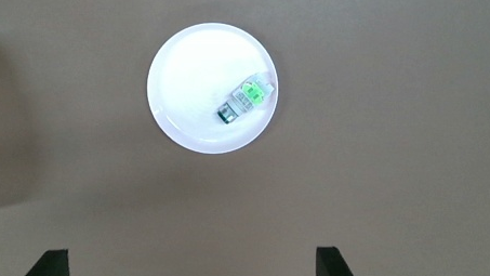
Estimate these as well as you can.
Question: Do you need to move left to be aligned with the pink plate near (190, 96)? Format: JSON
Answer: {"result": true}

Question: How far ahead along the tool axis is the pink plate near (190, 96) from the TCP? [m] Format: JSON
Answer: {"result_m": 0.443}

